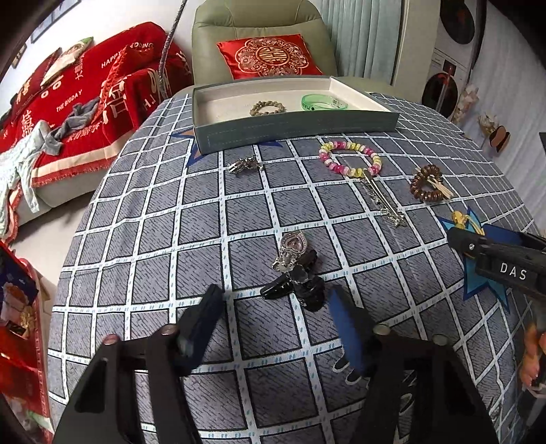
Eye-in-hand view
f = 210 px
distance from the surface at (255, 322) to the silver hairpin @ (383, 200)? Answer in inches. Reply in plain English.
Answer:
The direct distance between the surface at (255, 322) and the silver hairpin @ (383, 200) works out to 5.8 inches.
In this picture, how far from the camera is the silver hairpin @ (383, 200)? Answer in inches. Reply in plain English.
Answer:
Looking through the camera, the silver hairpin @ (383, 200) is about 6.7 inches away.
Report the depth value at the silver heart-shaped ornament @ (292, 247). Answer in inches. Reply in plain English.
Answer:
The camera sees the silver heart-shaped ornament @ (292, 247) at a depth of 5.5 inches.
